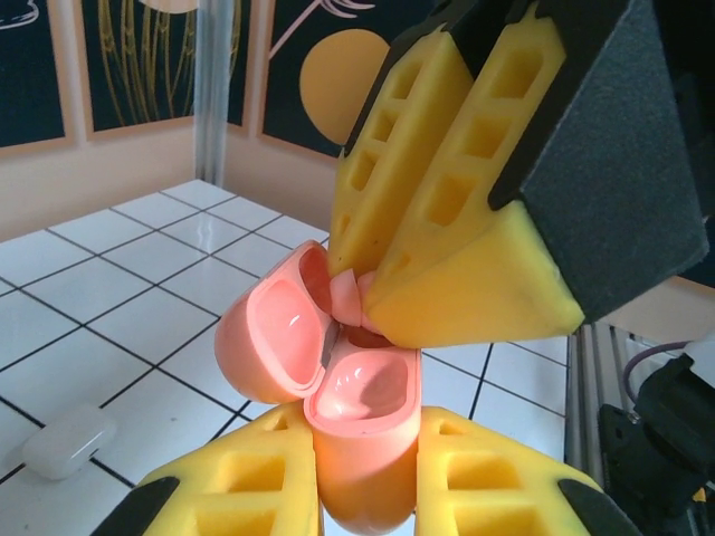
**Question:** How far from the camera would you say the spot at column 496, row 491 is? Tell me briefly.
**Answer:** About 6.0 cm.

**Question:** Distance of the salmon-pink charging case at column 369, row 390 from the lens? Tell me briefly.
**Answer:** Approximately 8.9 cm.

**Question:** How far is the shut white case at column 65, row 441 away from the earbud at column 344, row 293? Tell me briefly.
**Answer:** The distance is about 34.9 cm.

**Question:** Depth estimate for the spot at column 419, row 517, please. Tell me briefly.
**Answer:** Estimated at 5.7 cm.

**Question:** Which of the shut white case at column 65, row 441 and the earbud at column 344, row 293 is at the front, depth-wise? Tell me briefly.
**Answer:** That would be the earbud.

